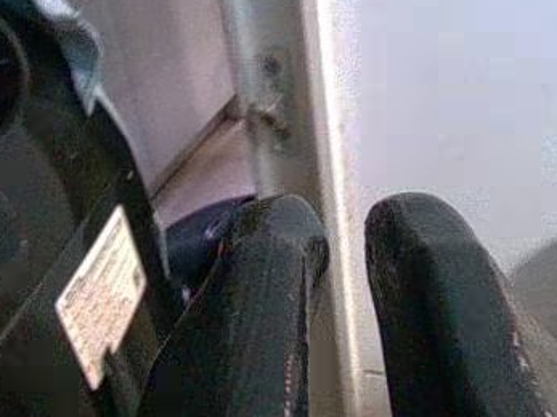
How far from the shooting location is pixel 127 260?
0.32 meters

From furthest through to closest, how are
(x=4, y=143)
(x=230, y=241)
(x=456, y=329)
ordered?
(x=4, y=143) → (x=230, y=241) → (x=456, y=329)

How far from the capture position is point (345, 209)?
1.283 ft

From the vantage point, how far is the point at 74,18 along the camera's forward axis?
10.37 inches

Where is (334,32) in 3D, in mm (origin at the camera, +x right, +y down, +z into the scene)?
(28, -89, 324)

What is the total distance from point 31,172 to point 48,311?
0.180 feet

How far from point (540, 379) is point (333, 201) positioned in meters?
0.32

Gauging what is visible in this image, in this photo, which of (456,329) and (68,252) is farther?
(68,252)

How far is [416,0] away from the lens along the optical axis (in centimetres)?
30.4

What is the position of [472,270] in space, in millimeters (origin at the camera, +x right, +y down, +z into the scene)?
(22, 7, 73)

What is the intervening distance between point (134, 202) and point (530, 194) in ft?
0.69

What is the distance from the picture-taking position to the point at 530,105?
320 millimetres

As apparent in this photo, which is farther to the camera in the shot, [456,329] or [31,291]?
[31,291]

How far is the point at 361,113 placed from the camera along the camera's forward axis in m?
0.35

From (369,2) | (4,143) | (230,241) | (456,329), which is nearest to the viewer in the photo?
(456,329)

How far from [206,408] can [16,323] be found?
8.06 inches

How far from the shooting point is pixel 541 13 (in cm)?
29.1

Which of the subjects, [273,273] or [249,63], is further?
[249,63]

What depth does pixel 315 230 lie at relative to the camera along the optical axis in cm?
9.3

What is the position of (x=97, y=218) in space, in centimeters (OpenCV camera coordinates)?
(-8.0, 0.4, 29.0)

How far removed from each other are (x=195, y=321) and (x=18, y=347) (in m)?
0.20

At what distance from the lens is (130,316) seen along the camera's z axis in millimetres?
318

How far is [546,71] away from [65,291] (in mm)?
240
